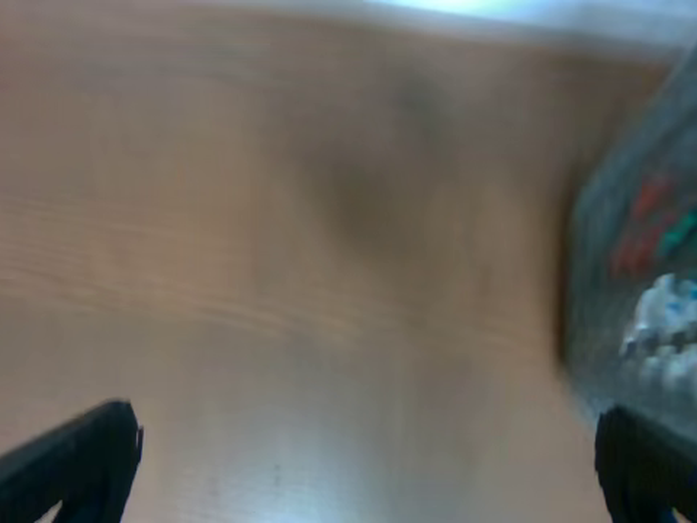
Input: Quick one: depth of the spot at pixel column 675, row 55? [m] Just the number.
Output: 0.460
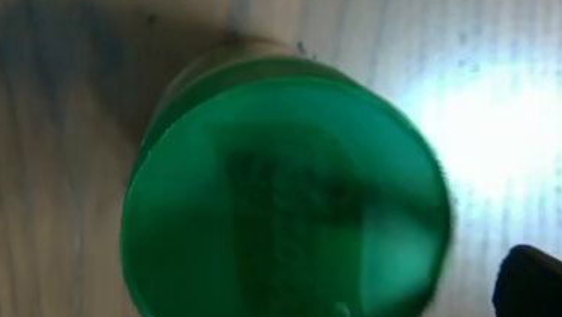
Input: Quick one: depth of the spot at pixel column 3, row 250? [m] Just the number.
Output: 0.173
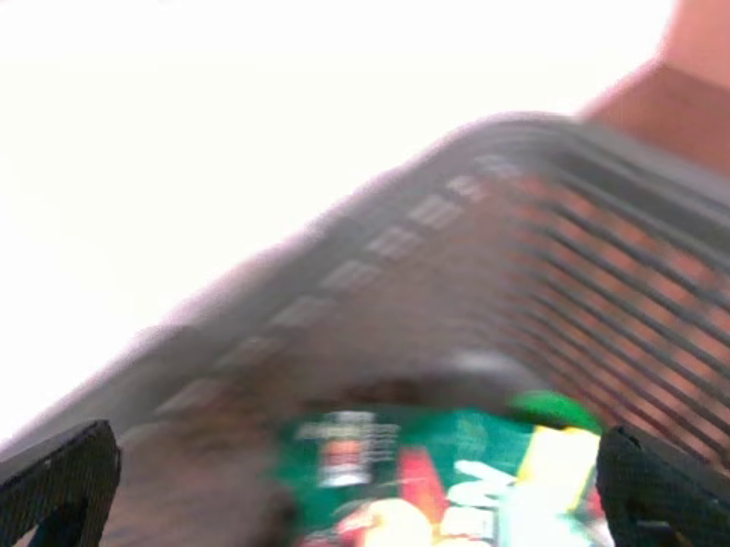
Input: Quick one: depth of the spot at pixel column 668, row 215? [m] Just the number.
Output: 0.269
